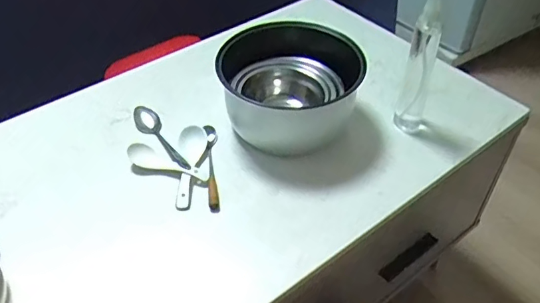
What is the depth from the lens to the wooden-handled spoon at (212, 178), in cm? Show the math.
Edge pixels: (209, 125), (215, 213)
Actual span across the view ≈ 11.8 cm
Span in the image = √((215 − 209)² + (213 − 125)²) = 88 px
Focal length ≈ 500 px
Distance = focal length × actual span ÷ span in the image = 500 × 11.8 ÷ 88 = 67.0 cm
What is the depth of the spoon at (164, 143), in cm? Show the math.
Edge pixels: (142, 106), (183, 168)
Actual span across the view ≈ 10.6 cm
Span in the image = √((183 − 142)² + (168 − 106)²) = 74 px
Distance = focal length × actual span ÷ span in the image = 500 × 10.6 ÷ 74 = 71.6 cm
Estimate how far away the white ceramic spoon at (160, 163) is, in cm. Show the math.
Edge pixels: (128, 146), (206, 181)
Actual span across the view ≈ 11.6 cm
Span in the image = √((206 − 128)² + (181 − 146)²) = 85 px
Distance = focal length × actual span ÷ span in the image = 500 × 11.6 ÷ 85 = 68.2 cm
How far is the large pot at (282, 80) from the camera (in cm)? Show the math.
Edge pixels: (215, 71), (366, 71)
Actual span across the view ≈ 21.2 cm
Span in the image = 366 − 215 = 151 px
Distance = focal length × actual span ÷ span in the image = 500 × 21.2 ÷ 151 = 70.2 cm
